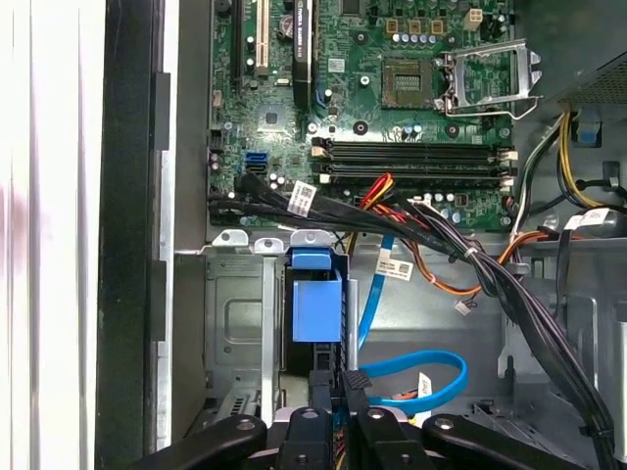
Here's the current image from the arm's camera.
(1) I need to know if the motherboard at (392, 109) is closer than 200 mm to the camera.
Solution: No.
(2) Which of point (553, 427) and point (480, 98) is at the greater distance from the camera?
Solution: point (480, 98)
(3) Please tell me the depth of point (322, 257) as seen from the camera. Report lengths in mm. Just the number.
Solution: 164
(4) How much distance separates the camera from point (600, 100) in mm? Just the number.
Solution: 284
